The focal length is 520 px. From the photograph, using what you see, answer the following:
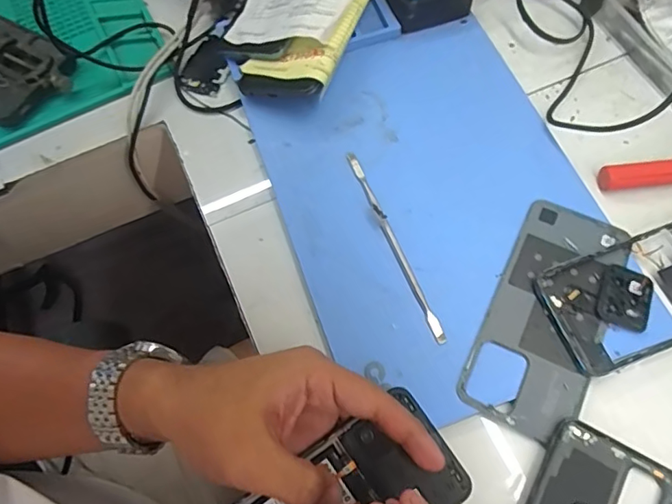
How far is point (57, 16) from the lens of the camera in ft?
1.655

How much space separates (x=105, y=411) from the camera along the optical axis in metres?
0.307

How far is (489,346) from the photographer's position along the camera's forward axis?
0.345 m

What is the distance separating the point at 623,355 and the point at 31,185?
0.465 m

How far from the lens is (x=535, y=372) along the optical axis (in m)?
0.337

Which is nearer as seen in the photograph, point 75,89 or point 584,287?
point 584,287

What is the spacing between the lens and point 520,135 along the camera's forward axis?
41.7 centimetres

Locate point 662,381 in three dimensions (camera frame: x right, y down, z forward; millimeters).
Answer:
(211, 84, 340)

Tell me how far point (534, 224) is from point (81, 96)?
387mm

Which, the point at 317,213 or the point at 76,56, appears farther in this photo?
the point at 76,56

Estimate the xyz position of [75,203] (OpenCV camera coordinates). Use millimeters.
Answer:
(-234, -44, 473)

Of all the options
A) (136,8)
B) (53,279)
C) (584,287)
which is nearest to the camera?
(584,287)

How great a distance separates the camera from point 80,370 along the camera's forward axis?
1.063 feet

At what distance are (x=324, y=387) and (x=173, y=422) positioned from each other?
0.083 metres

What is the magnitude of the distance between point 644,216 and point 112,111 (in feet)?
1.407

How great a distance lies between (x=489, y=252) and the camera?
373 mm

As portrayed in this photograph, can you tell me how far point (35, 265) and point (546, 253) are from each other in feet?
3.785

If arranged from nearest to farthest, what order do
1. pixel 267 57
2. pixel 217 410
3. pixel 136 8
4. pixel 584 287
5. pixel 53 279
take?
pixel 217 410
pixel 584 287
pixel 267 57
pixel 136 8
pixel 53 279

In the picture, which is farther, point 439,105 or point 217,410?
point 439,105

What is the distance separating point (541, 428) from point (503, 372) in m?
0.039

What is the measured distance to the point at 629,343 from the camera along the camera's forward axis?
34.2 centimetres

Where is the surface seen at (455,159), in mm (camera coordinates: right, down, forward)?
(93, -72, 406)

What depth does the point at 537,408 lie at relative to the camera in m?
0.330
